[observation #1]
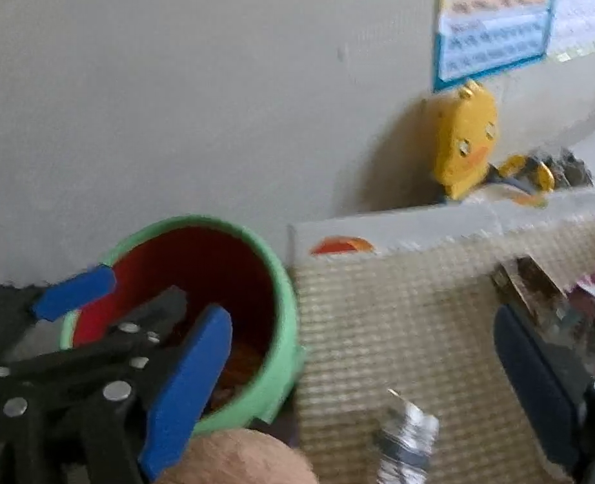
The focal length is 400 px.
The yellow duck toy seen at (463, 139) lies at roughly 68.7 centimeters from the camera.
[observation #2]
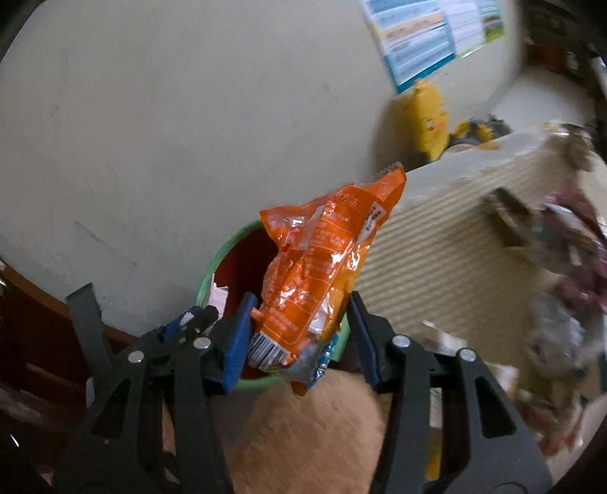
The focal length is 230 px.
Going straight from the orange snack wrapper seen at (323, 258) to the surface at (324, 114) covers 45.1 centimeters.
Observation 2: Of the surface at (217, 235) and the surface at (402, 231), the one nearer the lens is the surface at (402, 231).
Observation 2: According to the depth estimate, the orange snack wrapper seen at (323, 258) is 11.0 centimeters from the camera.
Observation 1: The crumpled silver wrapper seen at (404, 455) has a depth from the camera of 23.4 centimeters.
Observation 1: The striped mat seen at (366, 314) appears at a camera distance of 35.6 centimeters.
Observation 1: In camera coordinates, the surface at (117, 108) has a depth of 45.7 centimeters.
